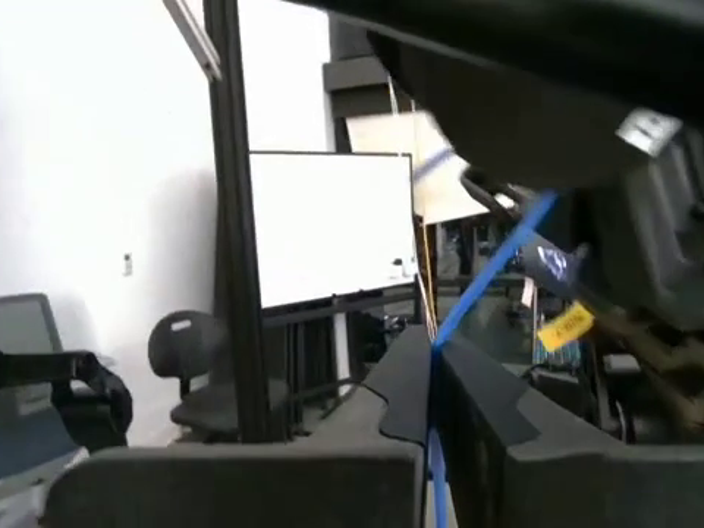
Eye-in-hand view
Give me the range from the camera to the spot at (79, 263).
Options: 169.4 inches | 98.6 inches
98.6 inches
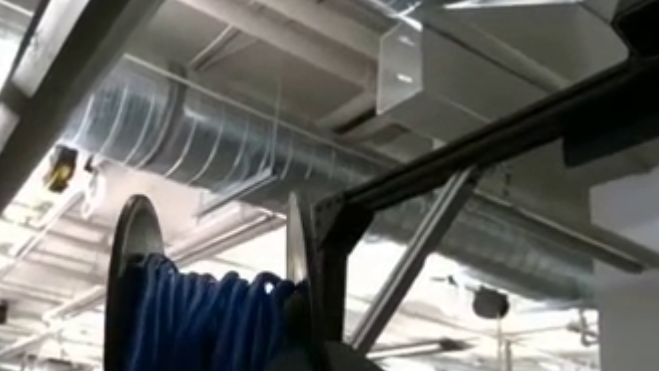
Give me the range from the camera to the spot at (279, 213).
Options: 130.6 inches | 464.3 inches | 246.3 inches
130.6 inches
